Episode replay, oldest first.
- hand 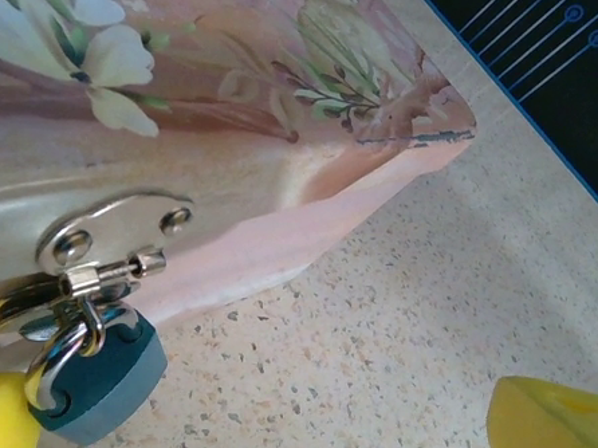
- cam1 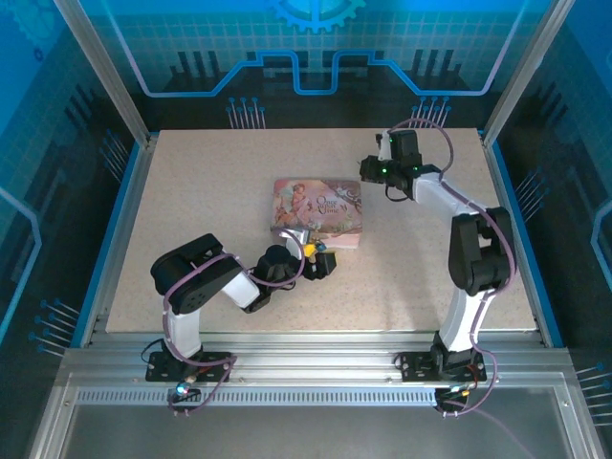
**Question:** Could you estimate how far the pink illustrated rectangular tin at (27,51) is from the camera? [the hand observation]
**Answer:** 6.1 cm

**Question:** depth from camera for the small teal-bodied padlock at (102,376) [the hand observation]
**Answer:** 8.8 cm

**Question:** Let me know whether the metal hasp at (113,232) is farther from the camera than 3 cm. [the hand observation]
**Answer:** yes

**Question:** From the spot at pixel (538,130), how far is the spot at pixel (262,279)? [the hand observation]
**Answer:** 54.5 cm

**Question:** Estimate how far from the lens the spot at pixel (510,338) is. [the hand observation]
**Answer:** 27.4 cm

